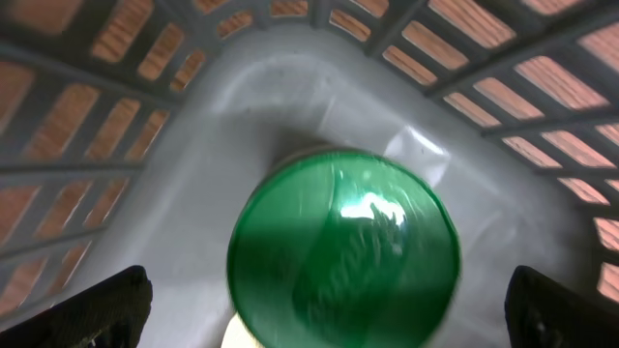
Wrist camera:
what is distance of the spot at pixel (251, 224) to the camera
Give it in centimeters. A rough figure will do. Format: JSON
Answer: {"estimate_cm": 8}
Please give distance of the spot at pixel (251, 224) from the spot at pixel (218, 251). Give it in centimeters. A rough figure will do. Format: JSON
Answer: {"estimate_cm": 10}
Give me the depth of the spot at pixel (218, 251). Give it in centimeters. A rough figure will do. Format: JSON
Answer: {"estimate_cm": 17}
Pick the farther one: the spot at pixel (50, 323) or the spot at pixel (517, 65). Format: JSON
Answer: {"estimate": "spot at pixel (517, 65)"}
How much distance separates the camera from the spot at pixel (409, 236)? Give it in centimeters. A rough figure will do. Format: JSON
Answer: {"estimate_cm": 8}
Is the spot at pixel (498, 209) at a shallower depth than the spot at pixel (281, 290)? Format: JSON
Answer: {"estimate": false}
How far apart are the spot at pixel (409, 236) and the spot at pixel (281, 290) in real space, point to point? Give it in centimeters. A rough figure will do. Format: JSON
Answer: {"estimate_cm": 4}
